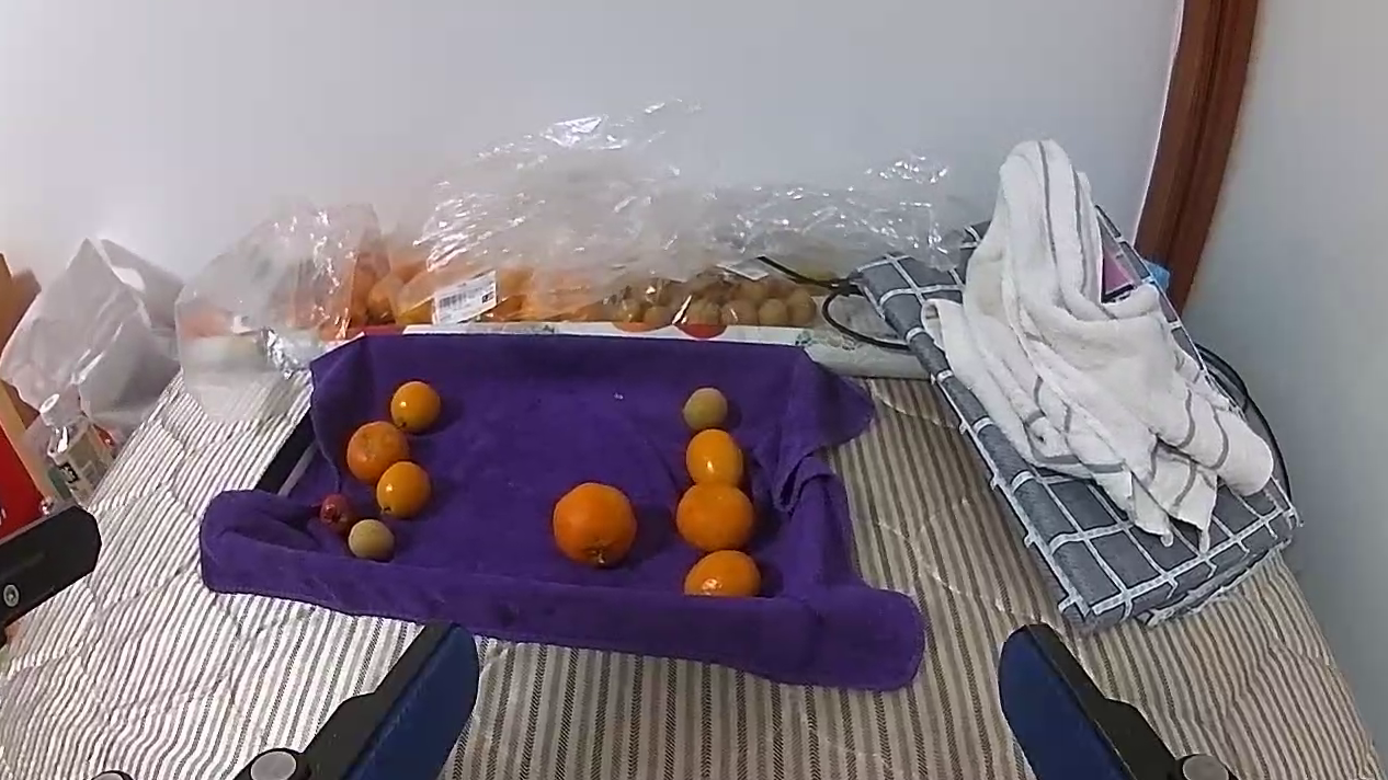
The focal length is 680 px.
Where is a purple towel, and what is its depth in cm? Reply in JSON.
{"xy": [546, 414], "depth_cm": 42.6}
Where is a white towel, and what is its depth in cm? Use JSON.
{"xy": [1088, 385], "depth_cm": 34.3}
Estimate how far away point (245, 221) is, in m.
0.53
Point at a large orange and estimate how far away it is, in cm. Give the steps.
Position in the image: (594, 518)
Endpoints: (552, 516), (635, 530)
Apparent size = √((635 - 552)² + (530 - 516)²) = 84 px
Real size ≈ 4.2 cm
Distance = focal length · real size / apparent size = 680 · 4.2 / 84 = 34.0 cm
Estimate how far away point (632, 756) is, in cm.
26.6
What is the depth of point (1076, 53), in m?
0.47
